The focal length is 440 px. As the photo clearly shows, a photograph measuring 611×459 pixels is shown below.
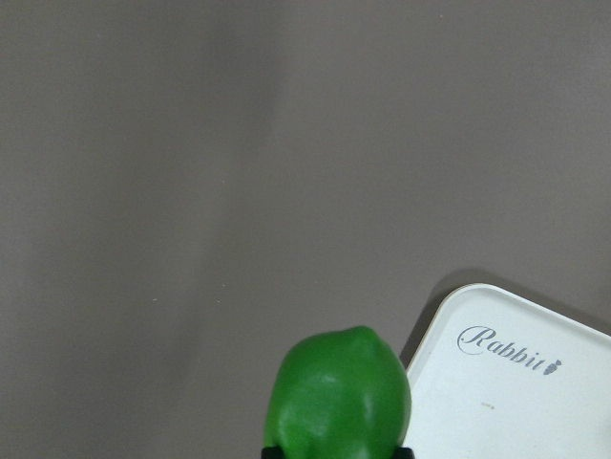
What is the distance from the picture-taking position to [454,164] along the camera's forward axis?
34.7cm

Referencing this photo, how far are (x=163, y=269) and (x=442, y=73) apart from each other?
0.894 feet

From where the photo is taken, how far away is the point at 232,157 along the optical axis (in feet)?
1.167

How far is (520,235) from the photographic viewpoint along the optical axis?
1.163 feet

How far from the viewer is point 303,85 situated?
1.126 feet

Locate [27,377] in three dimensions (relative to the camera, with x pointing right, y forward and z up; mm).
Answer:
(-251, 399, -131)

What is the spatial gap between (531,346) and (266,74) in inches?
12.16

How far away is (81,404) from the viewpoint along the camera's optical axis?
401 millimetres

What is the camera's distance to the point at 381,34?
0.334m

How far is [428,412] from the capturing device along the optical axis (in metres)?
0.384

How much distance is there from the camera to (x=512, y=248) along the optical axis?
356mm

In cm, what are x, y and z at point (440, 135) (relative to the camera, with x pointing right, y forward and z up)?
(10.4, 34.4, 7.5)

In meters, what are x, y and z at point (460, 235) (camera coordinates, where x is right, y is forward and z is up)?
(0.124, 0.357, -0.003)

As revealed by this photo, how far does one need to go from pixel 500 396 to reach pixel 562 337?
0.072m

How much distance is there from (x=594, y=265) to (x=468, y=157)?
5.33 inches

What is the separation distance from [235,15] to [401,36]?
12.6 centimetres

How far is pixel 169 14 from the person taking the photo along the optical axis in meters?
0.339

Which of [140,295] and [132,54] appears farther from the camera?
[140,295]

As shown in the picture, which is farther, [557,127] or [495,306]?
[495,306]

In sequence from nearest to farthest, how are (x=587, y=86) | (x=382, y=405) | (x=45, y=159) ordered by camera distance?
(x=382, y=405) → (x=587, y=86) → (x=45, y=159)

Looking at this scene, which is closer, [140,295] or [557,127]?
[557,127]

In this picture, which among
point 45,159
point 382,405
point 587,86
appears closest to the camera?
point 382,405

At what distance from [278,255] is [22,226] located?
21.8cm
